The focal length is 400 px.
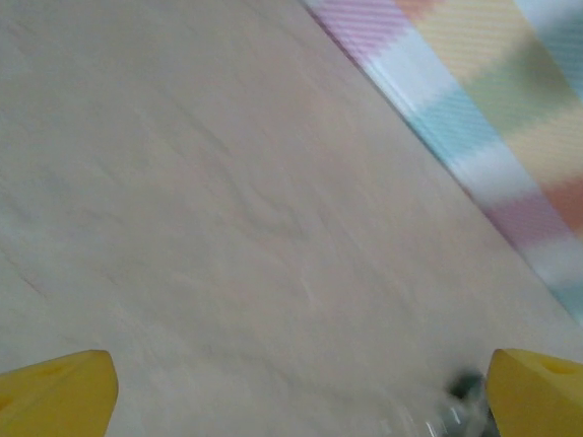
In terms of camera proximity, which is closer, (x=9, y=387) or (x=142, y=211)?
(x=9, y=387)

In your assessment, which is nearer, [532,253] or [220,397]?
[220,397]

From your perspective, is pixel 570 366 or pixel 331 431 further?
pixel 331 431

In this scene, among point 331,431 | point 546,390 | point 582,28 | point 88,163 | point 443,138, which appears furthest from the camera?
point 443,138

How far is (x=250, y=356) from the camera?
0.293m

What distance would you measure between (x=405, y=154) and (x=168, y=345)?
13.93 inches

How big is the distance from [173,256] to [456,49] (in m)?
0.365

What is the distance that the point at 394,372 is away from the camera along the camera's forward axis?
0.370 meters

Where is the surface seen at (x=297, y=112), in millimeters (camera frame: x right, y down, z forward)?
(6, -106, 399)

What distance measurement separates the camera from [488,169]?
51.0cm

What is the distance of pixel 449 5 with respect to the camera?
400mm

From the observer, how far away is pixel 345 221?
39.3 centimetres

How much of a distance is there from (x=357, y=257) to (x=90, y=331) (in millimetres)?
238

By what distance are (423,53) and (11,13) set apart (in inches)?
15.04

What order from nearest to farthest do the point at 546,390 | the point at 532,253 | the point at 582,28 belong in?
the point at 546,390
the point at 582,28
the point at 532,253

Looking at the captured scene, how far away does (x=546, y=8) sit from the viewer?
367 mm

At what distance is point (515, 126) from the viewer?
1.495 ft

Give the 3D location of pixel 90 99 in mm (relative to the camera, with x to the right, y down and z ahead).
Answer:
(-141, -84, 282)

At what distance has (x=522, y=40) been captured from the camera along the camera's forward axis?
1.288 ft

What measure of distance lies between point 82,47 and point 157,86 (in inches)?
2.23

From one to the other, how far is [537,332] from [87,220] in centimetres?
58.1

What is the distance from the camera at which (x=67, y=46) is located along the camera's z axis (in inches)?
11.14

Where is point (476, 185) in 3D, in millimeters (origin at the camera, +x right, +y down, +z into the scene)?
(251, -45, 533)
